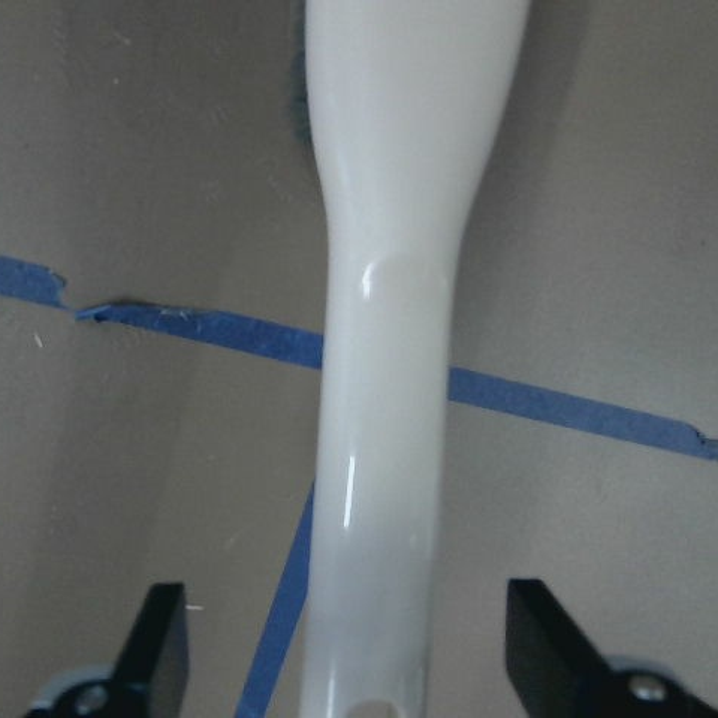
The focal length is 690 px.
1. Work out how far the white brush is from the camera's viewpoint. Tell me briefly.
11.5 cm from the camera.
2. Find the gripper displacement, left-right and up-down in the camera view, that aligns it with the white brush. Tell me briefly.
Needs 0.7 cm to the right and 11.0 cm up to point at the white brush.
